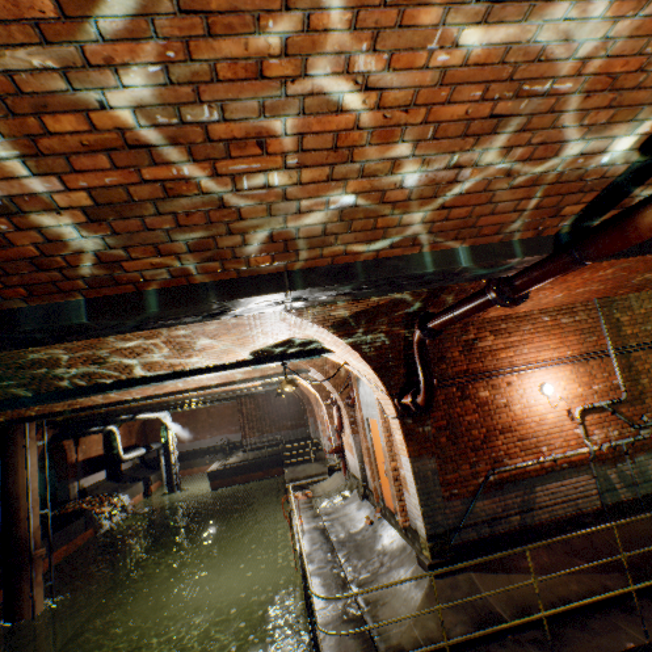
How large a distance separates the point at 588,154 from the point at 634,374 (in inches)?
311

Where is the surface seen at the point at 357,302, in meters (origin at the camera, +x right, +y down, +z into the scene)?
(0.44, -0.34, 5.83)

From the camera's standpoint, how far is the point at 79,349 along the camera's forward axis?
18.6 ft

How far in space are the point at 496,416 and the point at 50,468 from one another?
26.5 m

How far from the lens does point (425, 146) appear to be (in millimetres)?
1972

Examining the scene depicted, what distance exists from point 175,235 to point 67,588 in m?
22.2

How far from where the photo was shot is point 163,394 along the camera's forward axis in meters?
12.1

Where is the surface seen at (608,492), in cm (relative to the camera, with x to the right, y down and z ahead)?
(522, 306, 787)

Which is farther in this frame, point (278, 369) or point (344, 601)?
point (278, 369)

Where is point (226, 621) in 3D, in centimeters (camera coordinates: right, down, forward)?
(-440, 1297, 1911)

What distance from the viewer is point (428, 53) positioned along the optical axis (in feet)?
4.90

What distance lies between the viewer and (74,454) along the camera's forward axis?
2488cm

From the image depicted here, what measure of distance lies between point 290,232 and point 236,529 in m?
29.6

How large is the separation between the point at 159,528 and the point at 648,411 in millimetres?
32924

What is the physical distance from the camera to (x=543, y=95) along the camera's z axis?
71.4 inches

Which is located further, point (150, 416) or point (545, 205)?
point (150, 416)

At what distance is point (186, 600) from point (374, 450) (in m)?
17.9

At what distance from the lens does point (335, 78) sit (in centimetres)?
152

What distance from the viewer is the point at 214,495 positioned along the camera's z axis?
28.2 meters

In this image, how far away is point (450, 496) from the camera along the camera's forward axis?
7.51 meters

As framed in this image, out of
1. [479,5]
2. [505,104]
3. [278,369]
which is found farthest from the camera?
[278,369]

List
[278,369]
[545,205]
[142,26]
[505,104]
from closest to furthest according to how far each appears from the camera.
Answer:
[142,26], [505,104], [545,205], [278,369]

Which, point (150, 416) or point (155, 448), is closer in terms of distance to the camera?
point (150, 416)
